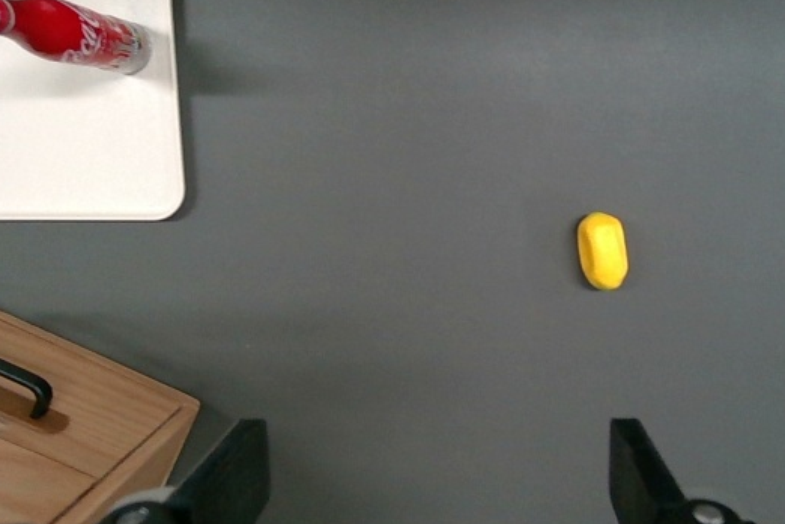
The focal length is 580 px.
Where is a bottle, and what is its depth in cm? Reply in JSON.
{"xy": [59, 30], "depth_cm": 46.6}
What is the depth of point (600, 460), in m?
0.676
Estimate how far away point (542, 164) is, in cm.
62.0
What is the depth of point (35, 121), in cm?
59.8
